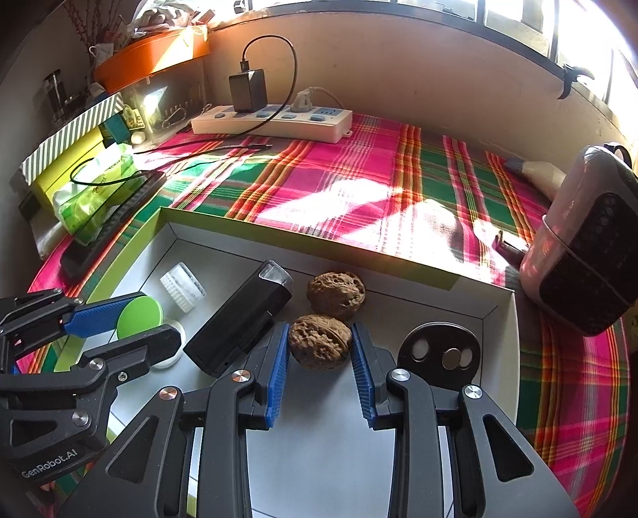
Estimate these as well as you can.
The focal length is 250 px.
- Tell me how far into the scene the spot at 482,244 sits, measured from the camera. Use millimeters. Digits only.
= 172
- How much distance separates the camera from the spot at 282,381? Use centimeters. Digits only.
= 9.3
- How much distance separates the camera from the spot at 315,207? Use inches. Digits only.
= 7.7
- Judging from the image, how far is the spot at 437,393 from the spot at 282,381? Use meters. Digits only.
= 0.060
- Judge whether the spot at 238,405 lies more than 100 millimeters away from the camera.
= nope
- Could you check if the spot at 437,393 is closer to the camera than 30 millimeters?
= nope
